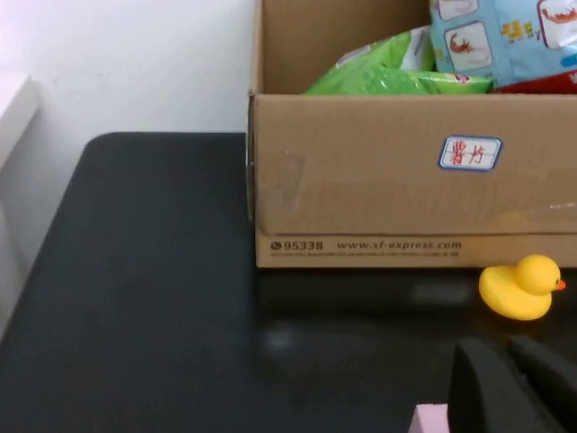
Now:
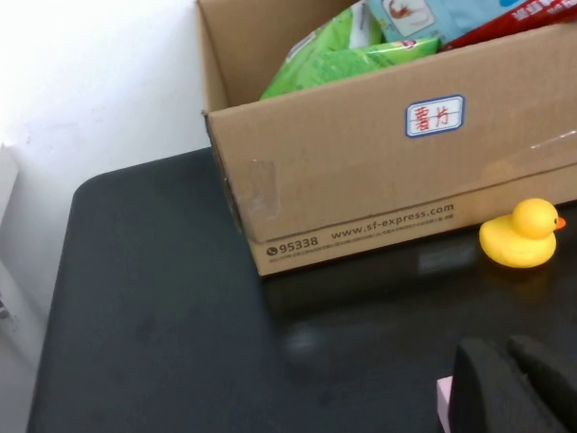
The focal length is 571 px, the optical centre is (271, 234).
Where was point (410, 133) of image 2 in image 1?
[442, 163]
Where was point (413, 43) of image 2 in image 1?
[466, 79]
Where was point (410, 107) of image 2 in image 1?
[449, 138]
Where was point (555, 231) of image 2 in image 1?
[553, 291]
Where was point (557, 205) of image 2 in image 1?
[561, 268]
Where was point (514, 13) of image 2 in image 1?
[571, 75]
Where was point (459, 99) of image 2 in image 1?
[498, 143]
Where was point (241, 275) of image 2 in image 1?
[239, 262]
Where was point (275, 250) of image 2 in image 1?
[279, 245]
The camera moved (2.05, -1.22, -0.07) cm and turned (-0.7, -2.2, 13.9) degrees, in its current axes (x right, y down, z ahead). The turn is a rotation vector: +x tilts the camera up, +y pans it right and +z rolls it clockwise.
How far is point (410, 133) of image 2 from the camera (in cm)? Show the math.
In image 1: (442, 163)
Lens distortion: small
Corrected for the turn = (442, 163) rotated by (0.7, 2.2, -13.9) degrees = (443, 113)
Shift in x = 443 - 410 = 33 px
Pixels from centre = 443 - 271 = 172 px
Depth = (focal length · move right - pixels from centre · move ahead) / shift = (571 · 2.05 - 172 · (-0.07)) / 33 = (1170.55 - (-12.04)) / 33 = 1182.59 / 33 = 35.8 cm
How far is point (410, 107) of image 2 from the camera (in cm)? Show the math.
In image 1: (449, 138)
Lens distortion: small
Corrected for the turn = (449, 138) rotated by (0.7, 2.2, -13.9) degrees = (444, 86)
Shift in x = 444 - 410 = 34 px
Pixels from centre = 444 - 271 = 173 px
Depth = (focal length · move right - pixels from centre · move ahead) / shift = (571 · 2.05 - 173 · (-0.07)) / 34 = (1170.55 - (-12.11)) / 34 = 1182.66 / 34 = 34.8 cm
